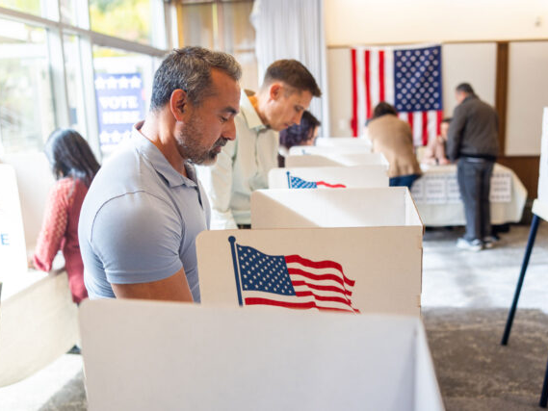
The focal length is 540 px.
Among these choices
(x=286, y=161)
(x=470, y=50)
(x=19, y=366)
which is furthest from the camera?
(x=470, y=50)

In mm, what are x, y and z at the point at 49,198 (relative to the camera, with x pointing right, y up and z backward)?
(-960, 29, -2322)

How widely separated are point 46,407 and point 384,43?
16.6 ft

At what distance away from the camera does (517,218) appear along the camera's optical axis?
473 cm

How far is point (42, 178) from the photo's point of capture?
8.82 ft

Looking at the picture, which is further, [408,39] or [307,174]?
[408,39]

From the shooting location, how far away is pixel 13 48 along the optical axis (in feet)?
10.3

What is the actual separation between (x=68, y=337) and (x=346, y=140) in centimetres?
267

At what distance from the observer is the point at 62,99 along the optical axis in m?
3.54

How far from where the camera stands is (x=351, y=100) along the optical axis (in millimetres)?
6053

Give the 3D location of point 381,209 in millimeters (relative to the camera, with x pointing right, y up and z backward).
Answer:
(325, -12, -1620)

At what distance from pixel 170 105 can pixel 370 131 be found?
143 inches

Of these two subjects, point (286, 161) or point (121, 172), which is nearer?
point (121, 172)

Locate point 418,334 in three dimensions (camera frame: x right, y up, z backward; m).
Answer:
(0.14, -0.13, -0.53)

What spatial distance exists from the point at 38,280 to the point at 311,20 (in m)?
4.60

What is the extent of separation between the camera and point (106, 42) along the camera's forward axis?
4.10 meters

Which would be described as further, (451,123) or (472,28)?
(472,28)

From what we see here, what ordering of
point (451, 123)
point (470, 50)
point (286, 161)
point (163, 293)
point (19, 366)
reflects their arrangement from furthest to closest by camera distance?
point (470, 50), point (451, 123), point (286, 161), point (19, 366), point (163, 293)

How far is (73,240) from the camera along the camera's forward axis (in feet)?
7.69

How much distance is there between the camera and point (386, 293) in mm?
1143

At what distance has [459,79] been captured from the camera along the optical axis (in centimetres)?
588

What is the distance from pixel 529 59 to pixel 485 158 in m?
2.05

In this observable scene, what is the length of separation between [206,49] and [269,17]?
5.07 meters
